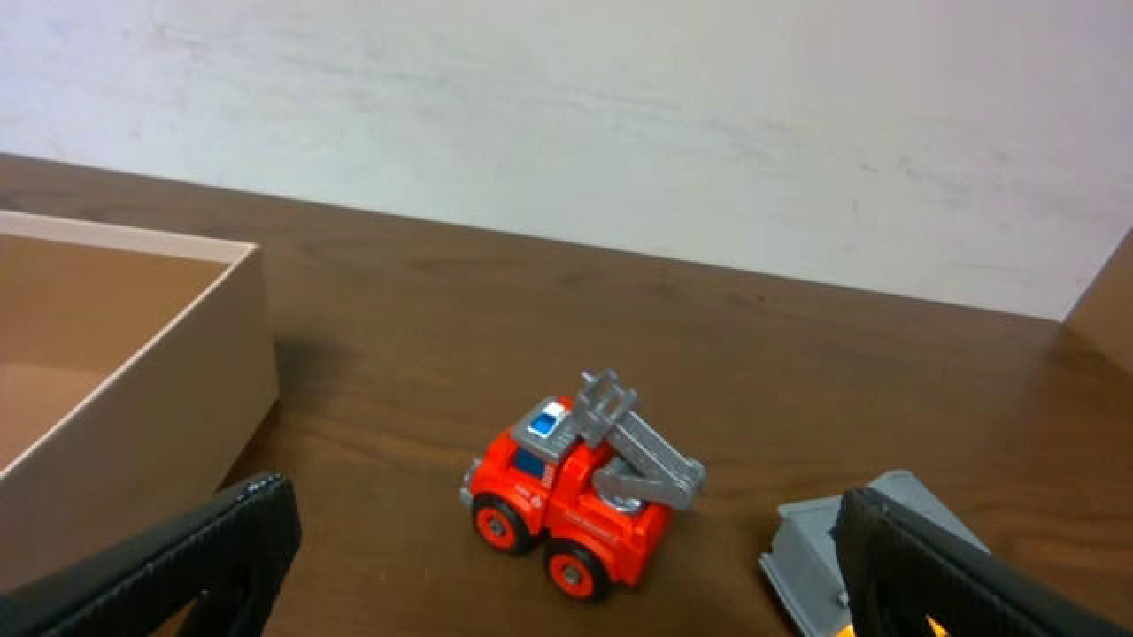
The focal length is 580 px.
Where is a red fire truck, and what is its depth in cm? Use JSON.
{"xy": [576, 487], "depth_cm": 25.3}
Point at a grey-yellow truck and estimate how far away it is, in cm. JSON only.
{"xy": [811, 551], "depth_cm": 23.6}
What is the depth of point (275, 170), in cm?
59.9
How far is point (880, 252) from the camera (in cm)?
60.0
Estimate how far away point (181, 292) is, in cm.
31.4
